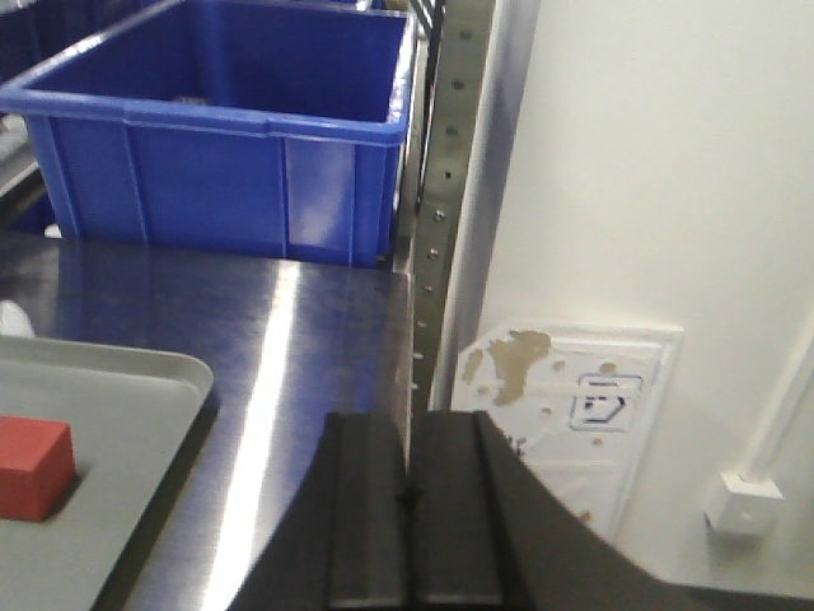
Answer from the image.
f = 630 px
For alignment with the grey tray, the direction of travel is left.
Relative to the fingertips, the closer of the red block at pixel column 38, row 470 and the plain matte bright blue block at pixel column 233, row 126 is the red block.
Looking down the gripper's axis, the fingertips are behind the grey tray by 24 cm.
